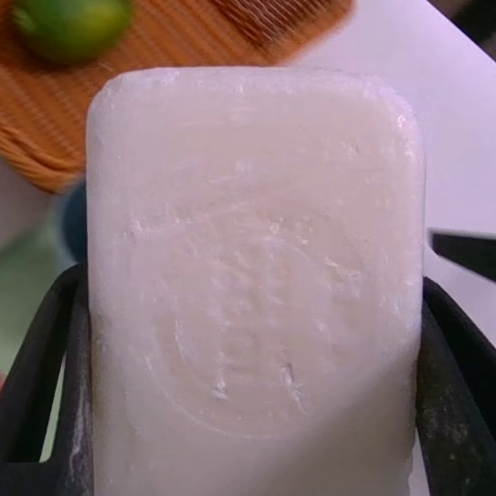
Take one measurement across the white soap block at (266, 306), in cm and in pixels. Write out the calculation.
Actual span ~ 6.1 cm
Edges: (89, 306), (420, 306)
Apparent span = 420 - 89 = 331 px
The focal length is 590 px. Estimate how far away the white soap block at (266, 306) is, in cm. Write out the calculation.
Distance = focal length * actual span / apparent span = 590 * 6.1 / 331 = 10.9 cm
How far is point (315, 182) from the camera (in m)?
0.11
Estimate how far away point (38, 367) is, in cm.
10.0
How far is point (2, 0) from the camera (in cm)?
41.7
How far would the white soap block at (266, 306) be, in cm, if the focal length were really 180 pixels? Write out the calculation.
Distance = focal length * actual span / apparent span = 180 * 6.1 / 331 = 3.3 cm
